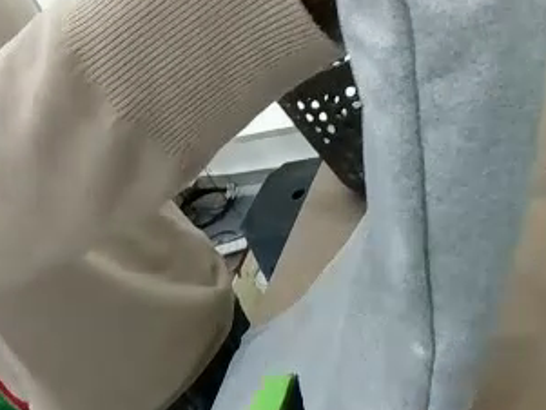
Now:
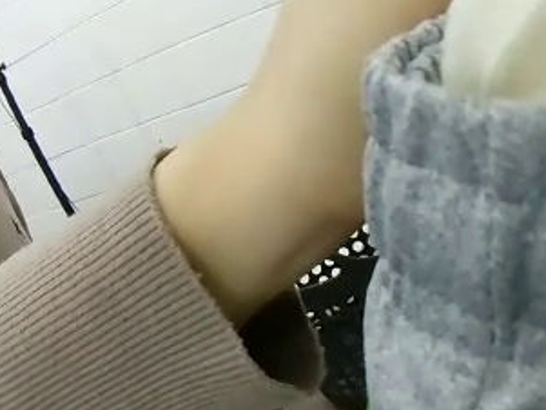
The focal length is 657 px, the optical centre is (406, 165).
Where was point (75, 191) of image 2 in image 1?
hidden
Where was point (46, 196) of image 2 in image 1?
hidden
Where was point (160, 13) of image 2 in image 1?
out of view
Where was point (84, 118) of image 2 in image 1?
out of view
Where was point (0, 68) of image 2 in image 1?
out of view
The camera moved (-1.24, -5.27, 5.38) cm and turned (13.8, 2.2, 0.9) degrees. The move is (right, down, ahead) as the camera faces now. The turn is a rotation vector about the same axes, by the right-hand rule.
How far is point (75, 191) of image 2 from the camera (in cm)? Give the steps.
Match in image 1: hidden, so can't triangulate
Depth by eye ≈ 224.3 cm
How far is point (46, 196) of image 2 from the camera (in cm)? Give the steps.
Match in image 1: hidden, so can't triangulate
Depth by eye ≈ 229.2 cm
